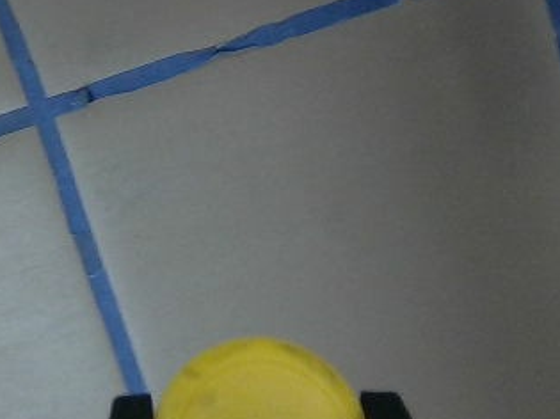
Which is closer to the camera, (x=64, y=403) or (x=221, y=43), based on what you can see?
(x=221, y=43)

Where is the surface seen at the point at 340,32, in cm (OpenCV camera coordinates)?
(2.7, -8.0, 37.6)

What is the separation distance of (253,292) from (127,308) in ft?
0.209

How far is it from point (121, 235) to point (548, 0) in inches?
8.80

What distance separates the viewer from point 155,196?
39.7 centimetres

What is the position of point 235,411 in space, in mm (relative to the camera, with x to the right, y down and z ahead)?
(-8, 36, 149)

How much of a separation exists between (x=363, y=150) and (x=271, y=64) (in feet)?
0.192

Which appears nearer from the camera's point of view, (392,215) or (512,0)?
(512,0)

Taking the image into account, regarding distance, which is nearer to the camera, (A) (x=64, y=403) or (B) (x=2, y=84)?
(B) (x=2, y=84)

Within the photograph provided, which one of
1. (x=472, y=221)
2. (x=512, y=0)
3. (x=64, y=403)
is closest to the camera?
(x=512, y=0)

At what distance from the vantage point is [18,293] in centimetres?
41.1

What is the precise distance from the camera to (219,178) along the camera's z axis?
15.52 inches

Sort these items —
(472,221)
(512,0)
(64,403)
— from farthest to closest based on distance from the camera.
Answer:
(64,403)
(472,221)
(512,0)

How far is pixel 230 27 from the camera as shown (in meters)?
0.376

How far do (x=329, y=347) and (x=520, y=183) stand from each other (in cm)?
11.9

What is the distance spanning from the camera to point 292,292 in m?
0.408

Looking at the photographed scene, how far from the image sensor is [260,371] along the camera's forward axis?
0.153 metres

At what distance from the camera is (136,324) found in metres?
0.414

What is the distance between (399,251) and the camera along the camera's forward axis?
1.319ft

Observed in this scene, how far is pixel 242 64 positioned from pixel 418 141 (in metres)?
0.088

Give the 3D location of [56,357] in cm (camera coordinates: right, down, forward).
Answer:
(-11.4, 7.6, 42.0)

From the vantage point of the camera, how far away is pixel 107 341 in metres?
0.417

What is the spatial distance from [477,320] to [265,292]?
3.97 inches
